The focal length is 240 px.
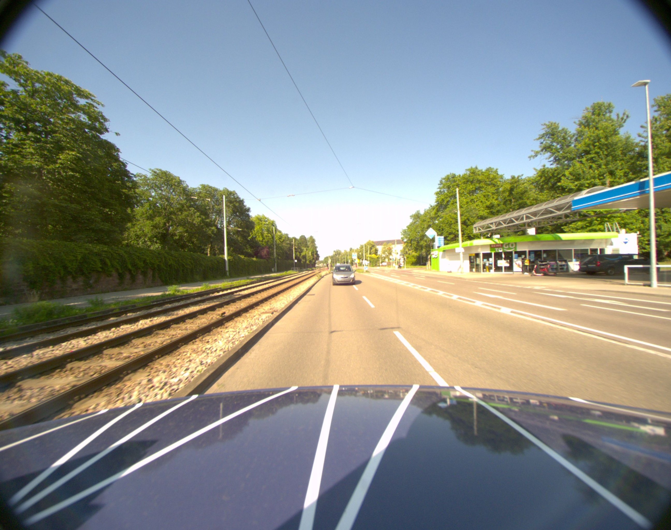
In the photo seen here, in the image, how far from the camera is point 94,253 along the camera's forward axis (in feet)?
44.4

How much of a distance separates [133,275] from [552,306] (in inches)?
900

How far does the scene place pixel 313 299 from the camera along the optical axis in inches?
466

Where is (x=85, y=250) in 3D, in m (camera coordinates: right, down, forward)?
(-14.05, -0.97, 13.17)

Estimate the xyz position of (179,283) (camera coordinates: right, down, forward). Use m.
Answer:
(-14.04, 1.40, 21.05)

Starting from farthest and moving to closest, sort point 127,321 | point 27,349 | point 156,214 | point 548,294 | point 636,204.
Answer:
1. point 156,214
2. point 636,204
3. point 548,294
4. point 127,321
5. point 27,349

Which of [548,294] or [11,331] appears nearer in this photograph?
[11,331]

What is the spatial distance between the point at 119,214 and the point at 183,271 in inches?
250

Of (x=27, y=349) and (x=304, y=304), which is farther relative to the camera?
(x=304, y=304)

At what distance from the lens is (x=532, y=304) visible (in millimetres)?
8823

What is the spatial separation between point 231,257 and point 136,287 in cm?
1507

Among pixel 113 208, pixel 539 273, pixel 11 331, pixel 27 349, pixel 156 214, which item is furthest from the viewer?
pixel 156 214

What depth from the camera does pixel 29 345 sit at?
581 cm

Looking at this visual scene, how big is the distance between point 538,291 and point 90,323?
19492 mm

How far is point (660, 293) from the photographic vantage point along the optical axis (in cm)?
1029

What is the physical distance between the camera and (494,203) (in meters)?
47.8

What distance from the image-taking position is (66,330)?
22.3 ft

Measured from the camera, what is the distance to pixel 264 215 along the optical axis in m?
61.7

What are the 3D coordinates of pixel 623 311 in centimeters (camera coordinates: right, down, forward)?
(884, 136, 727)

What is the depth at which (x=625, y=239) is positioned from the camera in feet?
78.3

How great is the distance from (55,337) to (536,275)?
30764mm

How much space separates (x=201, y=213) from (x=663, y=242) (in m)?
57.4

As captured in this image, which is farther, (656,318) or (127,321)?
(127,321)
